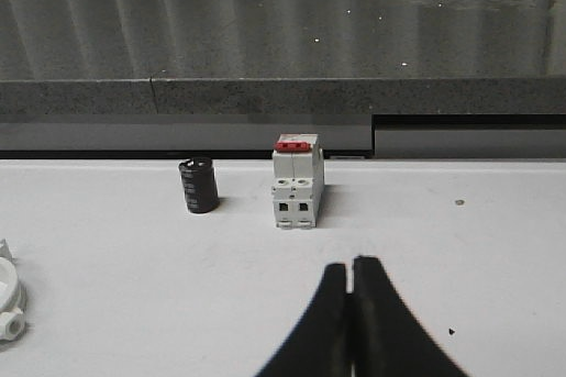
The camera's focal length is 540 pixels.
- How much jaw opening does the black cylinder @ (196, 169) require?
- Roughly 2.7 centimeters
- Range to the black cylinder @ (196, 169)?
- Roughly 49.2 centimeters
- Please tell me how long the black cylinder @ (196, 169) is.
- Roughly 5.2 centimeters
